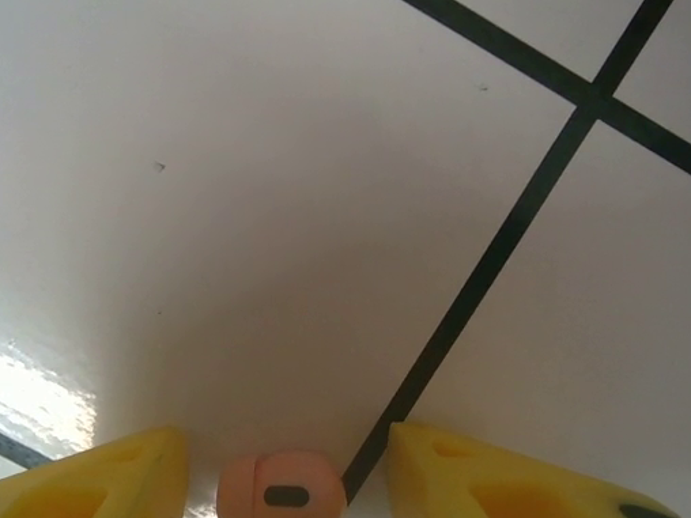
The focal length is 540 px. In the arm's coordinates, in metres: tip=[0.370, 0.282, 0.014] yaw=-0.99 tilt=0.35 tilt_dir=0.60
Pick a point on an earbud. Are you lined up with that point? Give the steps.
Earbud: at (282, 502)
Where the gripper would land: (286, 453)
Gap right in the image: about -0.001 m
Gap up in the image: about -0.004 m
Image right, in the arm's axes = (cos(yaw), sin(yaw)) = (cos(-0.99), sin(-0.99)) = (0.549, -0.836)
Image up, in the arm's axes = (-sin(yaw), cos(yaw)) = (0.836, 0.549)
Move = gap right * image right + gap up * image up = -0.001 * (0.549, -0.836) + (-0.004) * (0.836, 0.549) = (-0.004, -0.001) m
Target = tip + move = (0.370, 0.282) + (-0.004, -0.001) = (0.366, 0.281) m
Length of the move = sqrt((-0.004)^2 + (-0.001)^2) = 0.004 m
Lined up (within 0.02 m)? 0.004 < 0.02, so yes
